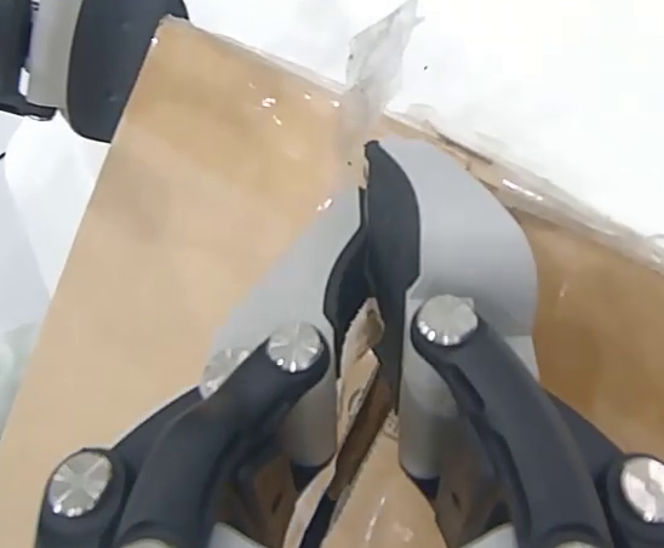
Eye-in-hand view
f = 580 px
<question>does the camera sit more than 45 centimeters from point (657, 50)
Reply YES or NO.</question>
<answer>NO.</answer>
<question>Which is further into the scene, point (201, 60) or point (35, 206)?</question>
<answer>Point (35, 206).</answer>
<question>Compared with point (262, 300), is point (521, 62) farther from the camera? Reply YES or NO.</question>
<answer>YES.</answer>
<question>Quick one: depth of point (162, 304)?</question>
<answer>17.9 centimeters.</answer>
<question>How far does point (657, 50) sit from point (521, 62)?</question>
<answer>6.7 centimeters.</answer>
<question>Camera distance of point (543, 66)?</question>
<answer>27.5 centimeters.</answer>
